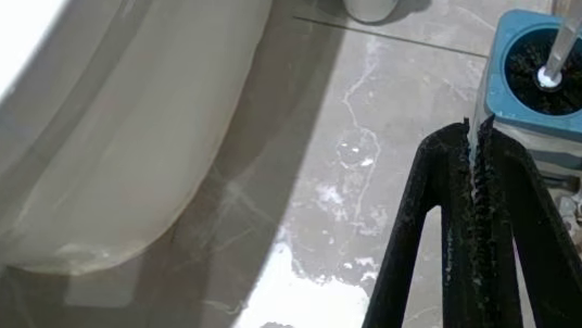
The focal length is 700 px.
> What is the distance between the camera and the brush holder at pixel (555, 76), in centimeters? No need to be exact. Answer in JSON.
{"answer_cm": 53}
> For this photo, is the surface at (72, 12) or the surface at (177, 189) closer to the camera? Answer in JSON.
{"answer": "surface at (72, 12)"}
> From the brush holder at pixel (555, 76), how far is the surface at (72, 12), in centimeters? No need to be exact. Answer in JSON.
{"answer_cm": 36}
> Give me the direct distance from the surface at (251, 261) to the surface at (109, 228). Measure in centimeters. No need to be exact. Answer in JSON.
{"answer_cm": 14}
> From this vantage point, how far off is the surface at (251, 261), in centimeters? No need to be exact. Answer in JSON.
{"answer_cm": 69}
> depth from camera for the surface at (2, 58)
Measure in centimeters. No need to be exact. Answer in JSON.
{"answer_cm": 32}
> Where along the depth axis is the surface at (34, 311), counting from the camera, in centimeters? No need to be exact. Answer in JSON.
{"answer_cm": 71}
